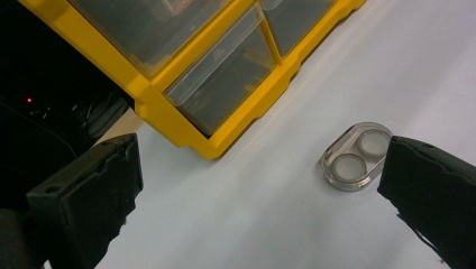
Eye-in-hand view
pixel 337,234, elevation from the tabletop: 0 cm
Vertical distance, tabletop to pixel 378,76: 0 cm
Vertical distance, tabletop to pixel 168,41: 13 cm
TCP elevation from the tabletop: 12 cm
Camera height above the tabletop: 22 cm
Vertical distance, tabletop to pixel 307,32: 3 cm
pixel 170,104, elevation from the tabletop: 10 cm
